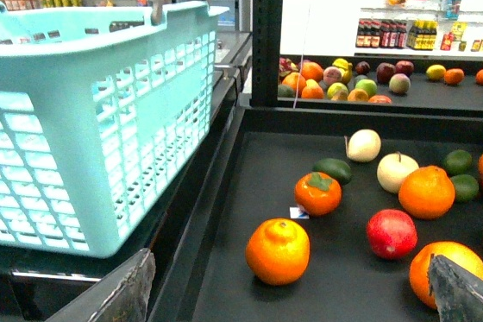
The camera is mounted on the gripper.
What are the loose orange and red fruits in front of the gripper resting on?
A flat black surface
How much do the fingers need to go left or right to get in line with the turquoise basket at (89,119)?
Left: 127 millimetres
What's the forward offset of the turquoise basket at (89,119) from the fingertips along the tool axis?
About 154 millimetres
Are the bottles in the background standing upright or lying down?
Standing upright
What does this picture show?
A robot gripper's view of a dark display surface with scattered fruits and vegetables, a plastic basket on the left, and more produce and bottles in the background.
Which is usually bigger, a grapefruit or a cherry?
A grapefruit
